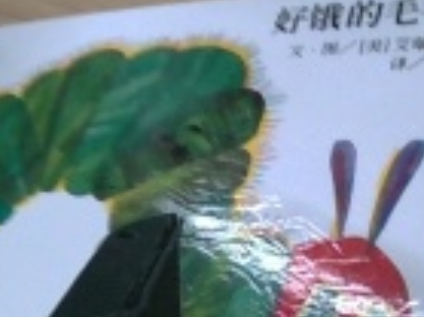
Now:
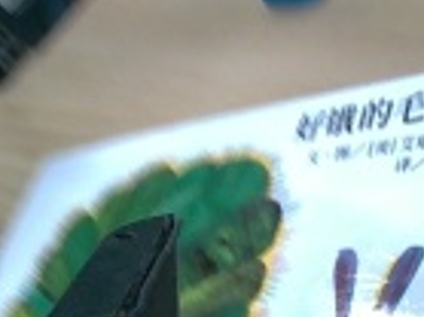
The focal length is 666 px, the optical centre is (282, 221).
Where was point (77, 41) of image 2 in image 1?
out of view
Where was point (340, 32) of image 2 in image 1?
out of view
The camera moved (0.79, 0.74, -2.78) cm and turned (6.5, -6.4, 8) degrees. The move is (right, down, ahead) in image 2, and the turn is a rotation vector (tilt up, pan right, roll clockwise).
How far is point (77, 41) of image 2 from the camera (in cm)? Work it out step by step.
In image 1: out of view, so can't triangulate
Depth by eye ≈ 32.4 cm
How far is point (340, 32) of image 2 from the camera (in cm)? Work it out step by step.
In image 1: out of view, so can't triangulate
Depth by eye ≈ 21.6 cm
